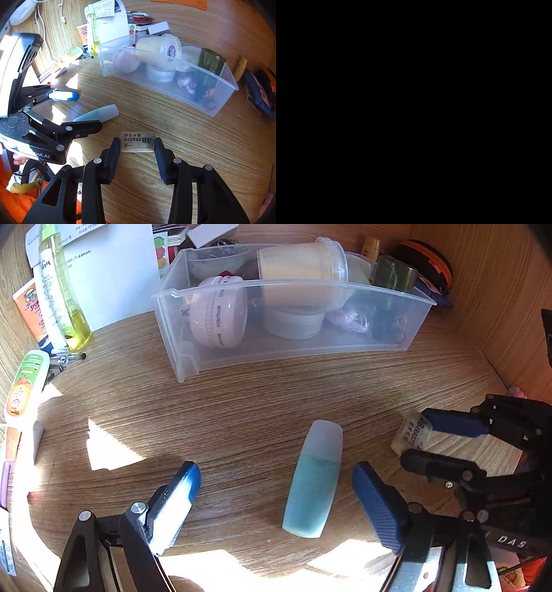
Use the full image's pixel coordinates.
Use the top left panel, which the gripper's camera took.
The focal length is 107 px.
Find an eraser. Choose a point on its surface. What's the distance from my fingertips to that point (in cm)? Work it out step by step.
Where the fingertips would meet: pixel (137, 144), depth ≈ 12.9 cm
Eraser: pixel (138, 141), depth ≈ 11.8 cm
Forward = object depth - fingertip depth = 11.8 - 12.9 = -1.1 cm
Right of the fingertips ≈ 0.0 cm
Down from the fingertips ≈ -0.6 cm
Straight-line distance = sqrt(forward^2 + right^2 + down^2) = sqrt((-1.1)^2 + 0.0^2 + (-0.6)^2) = 1.3 cm
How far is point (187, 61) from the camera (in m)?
0.152
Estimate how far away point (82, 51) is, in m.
0.328
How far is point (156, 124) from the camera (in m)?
0.149
